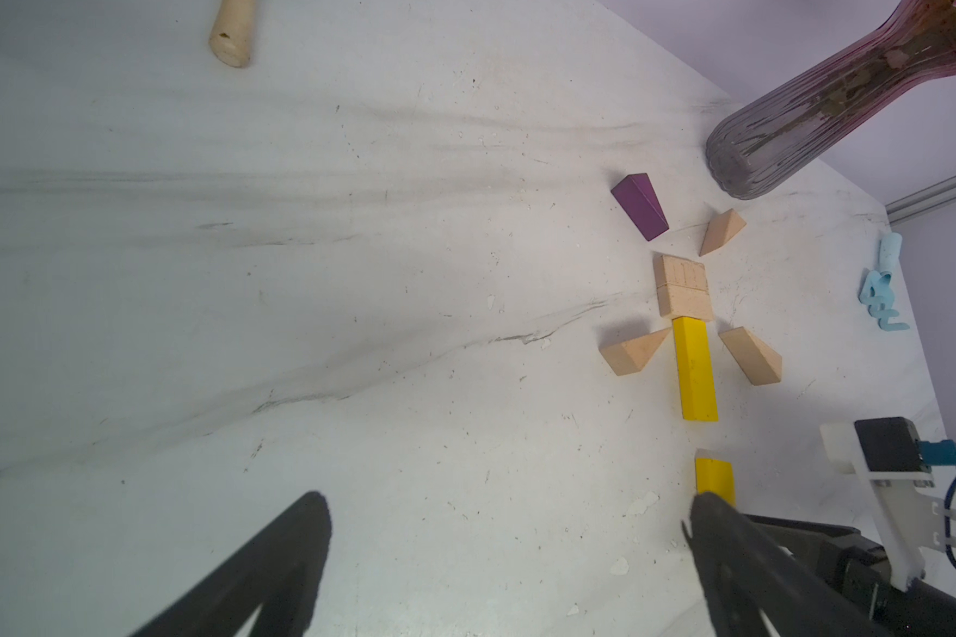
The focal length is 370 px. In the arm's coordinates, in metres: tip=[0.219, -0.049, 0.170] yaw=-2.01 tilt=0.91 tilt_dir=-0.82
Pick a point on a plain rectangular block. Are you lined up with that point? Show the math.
Plain rectangular block: at (683, 302)
Where the gripper would land if lowered vertically: (408, 478)
Offset right in the image ≈ 0.243 m
Offset up in the image ≈ 0.139 m
Image right, in the arm's axes = (cos(yaw), sin(yaw)) = (cos(-2.01), sin(-2.01)) = (-0.425, -0.905)
Image up, in the arm's axes = (-sin(yaw), cos(yaw)) = (0.905, -0.425)
Move = offset right × image right + offset up × image up = 0.243 × (-0.425, -0.905) + 0.139 × (0.905, -0.425) = (0.023, -0.279) m
Target = tip + move = (0.219, -0.049) + (0.023, -0.279) = (0.242, -0.328) m
Length of the move = √(0.023² + (-0.279)²) = 0.280 m
Lined up (within 0.02 m)? 0.280 ≥ 0.02, so no
